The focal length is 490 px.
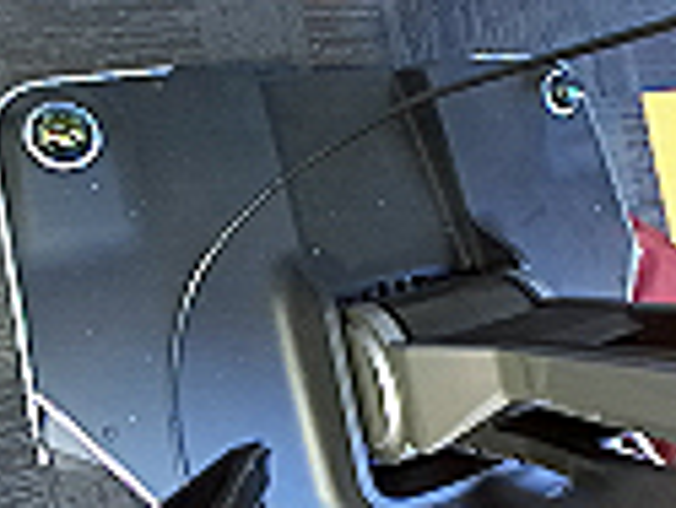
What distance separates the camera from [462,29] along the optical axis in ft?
2.965

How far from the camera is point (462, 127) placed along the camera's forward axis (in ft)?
1.768

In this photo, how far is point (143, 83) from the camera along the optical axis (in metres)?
0.417

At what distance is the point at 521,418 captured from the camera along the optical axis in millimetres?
294

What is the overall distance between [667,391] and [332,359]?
0.772 feet

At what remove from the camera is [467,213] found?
518 millimetres

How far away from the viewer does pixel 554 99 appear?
1.940 feet

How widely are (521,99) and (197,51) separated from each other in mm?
453

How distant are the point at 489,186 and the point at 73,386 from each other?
1.443ft

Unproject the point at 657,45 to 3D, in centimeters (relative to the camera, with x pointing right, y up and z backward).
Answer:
(71.1, 46.4, -110.9)

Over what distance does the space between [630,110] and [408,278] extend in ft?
2.807

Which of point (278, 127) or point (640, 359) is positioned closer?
point (640, 359)

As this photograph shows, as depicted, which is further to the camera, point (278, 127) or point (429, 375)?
point (278, 127)

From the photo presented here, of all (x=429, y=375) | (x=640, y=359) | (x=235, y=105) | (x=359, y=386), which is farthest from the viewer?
(x=235, y=105)

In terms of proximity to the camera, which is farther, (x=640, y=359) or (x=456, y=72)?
(x=456, y=72)

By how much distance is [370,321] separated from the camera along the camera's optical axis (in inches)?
14.62

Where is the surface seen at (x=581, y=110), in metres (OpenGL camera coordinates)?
(0.301, 0.177, -0.613)

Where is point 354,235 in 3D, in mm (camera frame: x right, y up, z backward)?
(16, 19, -491)

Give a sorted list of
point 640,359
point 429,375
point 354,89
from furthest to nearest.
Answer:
point 354,89 → point 429,375 → point 640,359

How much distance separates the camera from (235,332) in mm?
398

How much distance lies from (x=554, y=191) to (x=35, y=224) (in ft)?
1.724

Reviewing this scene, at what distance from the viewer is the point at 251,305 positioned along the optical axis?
40.8 centimetres

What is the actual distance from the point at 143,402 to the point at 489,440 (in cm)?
24.9
